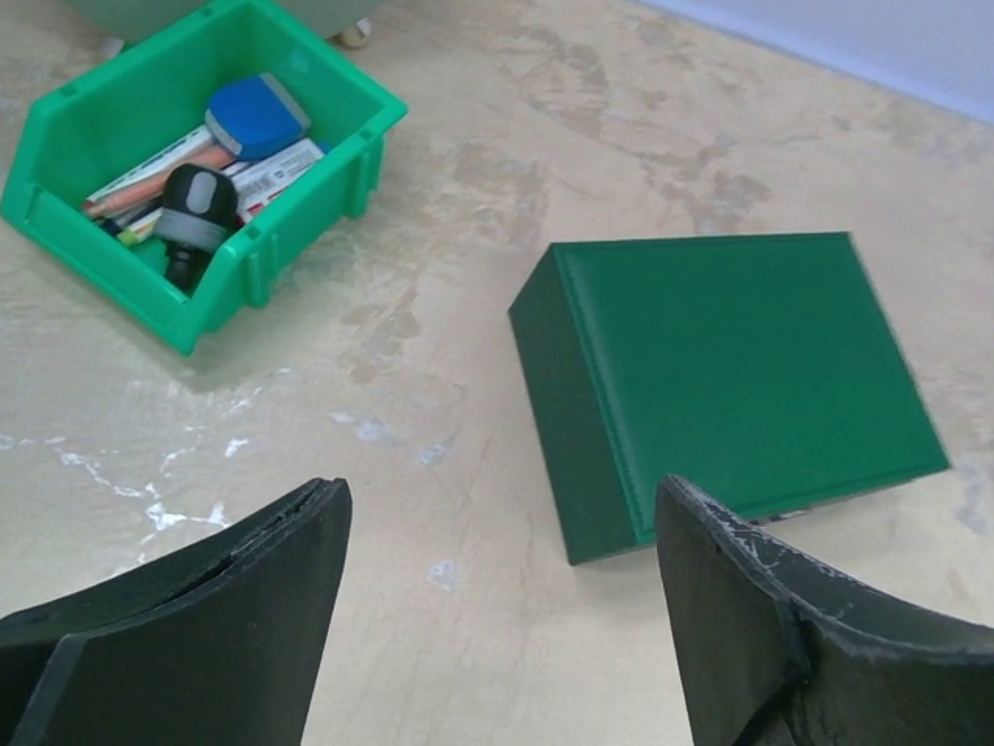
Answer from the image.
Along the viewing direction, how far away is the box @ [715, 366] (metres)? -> About 0.374m.
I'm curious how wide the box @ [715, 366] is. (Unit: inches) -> About 6.6in.
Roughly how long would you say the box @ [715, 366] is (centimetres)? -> About 23.6cm.
